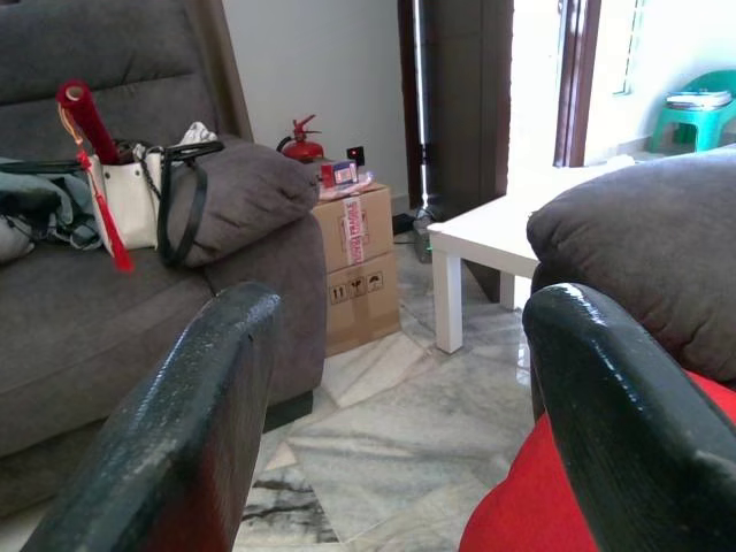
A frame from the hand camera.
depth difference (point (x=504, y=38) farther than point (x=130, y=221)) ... 9 in
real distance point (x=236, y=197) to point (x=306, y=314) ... 11 in
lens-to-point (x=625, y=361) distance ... 3 in
